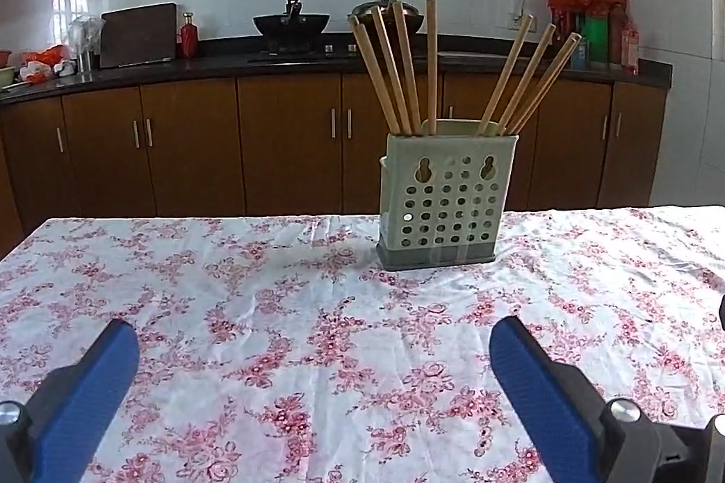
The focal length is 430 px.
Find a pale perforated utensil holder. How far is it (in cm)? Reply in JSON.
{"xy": [443, 186], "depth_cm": 39.8}
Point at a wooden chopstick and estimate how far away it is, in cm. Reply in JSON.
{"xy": [354, 26], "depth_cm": 30.3}
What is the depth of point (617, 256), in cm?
42.5
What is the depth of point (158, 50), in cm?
184.7
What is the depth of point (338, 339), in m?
0.33
